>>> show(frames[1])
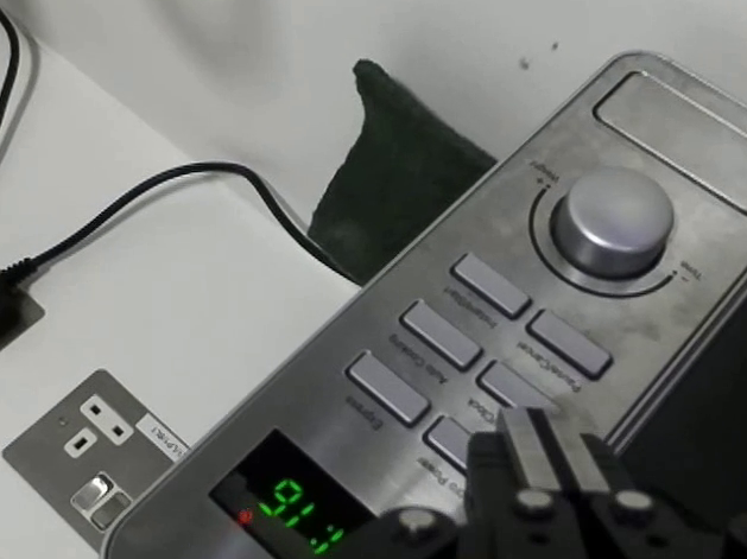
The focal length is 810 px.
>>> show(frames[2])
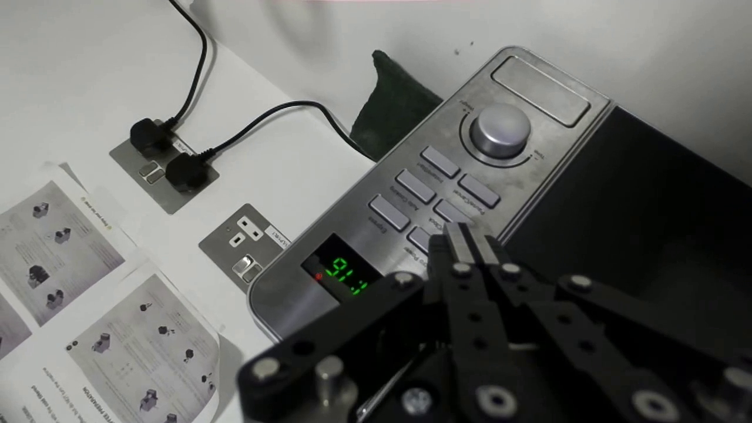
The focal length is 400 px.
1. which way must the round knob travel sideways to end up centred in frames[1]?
left
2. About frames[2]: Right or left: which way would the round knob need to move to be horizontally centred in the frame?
left
